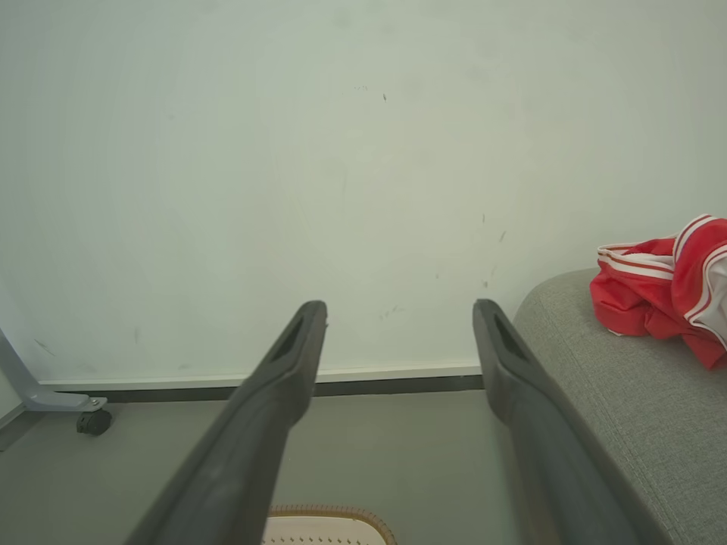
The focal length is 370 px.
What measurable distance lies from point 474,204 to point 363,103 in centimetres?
24.0

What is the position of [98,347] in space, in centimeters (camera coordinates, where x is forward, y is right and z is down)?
(88.1, -59.8, 17.2)

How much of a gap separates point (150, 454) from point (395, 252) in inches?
25.52

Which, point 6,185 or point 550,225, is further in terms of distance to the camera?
point 6,185

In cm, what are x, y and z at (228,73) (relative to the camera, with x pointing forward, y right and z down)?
(61.7, -20.8, -30.9)

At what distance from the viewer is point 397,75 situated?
0.57m

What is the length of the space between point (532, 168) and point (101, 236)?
80.9 centimetres

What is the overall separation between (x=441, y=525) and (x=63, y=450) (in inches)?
32.25

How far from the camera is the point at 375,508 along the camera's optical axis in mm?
568

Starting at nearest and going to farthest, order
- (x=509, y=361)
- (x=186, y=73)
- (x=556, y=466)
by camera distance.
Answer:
(x=556, y=466) < (x=509, y=361) < (x=186, y=73)

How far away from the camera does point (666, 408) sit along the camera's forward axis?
25.0 cm

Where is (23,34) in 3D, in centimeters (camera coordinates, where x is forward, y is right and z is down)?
(64.6, -54.9, -38.4)

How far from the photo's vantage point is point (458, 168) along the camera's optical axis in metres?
0.60

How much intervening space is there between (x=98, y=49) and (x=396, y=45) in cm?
47.6

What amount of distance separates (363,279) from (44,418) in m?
0.87

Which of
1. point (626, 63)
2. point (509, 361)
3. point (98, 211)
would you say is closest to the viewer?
point (509, 361)

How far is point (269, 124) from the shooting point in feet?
2.08

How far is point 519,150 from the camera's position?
0.57 m

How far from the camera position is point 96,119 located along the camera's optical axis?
0.68 m

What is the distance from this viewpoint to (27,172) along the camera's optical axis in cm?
74.3

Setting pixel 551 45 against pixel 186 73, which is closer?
pixel 551 45

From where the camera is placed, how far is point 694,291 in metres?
0.26

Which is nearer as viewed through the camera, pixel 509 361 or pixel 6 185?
pixel 509 361
